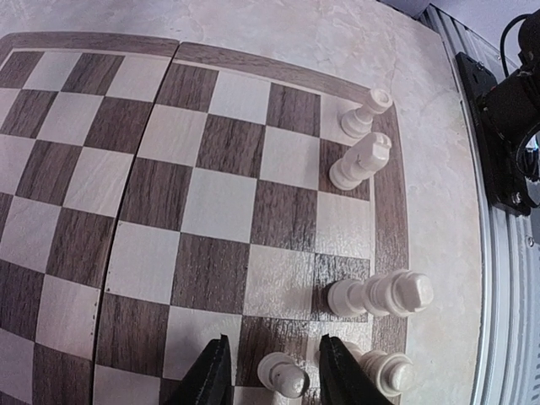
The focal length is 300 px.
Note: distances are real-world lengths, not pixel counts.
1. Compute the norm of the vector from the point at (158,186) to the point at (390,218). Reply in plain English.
Straight-line distance, the point at (158,186) to the point at (390,218): 12 cm.
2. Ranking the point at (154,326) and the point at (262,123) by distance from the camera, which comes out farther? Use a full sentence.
In this photo, of the point at (154,326) and the point at (262,123), the more distant one is the point at (262,123).
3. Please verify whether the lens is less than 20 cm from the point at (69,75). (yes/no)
Yes.
